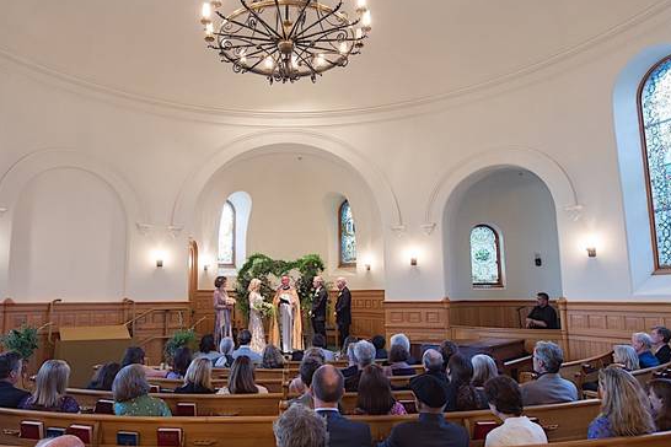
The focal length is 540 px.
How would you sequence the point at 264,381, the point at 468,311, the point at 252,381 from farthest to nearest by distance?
the point at 468,311 > the point at 264,381 > the point at 252,381

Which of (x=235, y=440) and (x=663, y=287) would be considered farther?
(x=663, y=287)

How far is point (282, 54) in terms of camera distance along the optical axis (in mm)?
5314

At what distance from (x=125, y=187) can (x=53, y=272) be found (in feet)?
6.79

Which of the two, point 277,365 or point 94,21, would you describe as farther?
point 94,21

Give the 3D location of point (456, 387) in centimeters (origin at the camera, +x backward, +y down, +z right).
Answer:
(-427, 127, 92)

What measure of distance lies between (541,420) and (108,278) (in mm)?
8518

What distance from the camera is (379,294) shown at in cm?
1292

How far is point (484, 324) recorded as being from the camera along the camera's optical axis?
1299 centimetres

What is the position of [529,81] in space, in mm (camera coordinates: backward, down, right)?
(-10207, -2555, 3453)

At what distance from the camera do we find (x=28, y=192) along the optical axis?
30.2 ft

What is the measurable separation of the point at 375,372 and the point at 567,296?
7.09m

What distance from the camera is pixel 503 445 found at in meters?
3.04

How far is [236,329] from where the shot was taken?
1242cm

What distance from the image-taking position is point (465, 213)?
44.5ft

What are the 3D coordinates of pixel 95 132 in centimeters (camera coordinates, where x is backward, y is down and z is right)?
(-1001, -173, -457)

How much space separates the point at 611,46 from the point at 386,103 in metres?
4.20

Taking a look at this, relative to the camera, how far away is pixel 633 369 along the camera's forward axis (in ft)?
18.0

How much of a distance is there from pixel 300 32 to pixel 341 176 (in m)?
8.87

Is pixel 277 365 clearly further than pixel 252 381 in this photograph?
Yes

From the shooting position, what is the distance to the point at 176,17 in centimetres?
905

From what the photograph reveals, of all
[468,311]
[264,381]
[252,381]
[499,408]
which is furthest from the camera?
[468,311]

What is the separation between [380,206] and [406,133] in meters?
1.63
